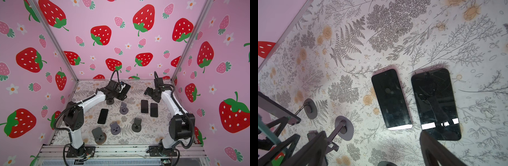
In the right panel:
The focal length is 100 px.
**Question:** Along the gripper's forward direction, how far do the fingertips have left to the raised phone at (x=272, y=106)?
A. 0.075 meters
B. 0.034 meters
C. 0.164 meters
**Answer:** C

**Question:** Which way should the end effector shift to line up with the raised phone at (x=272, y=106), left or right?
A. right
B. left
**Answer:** B

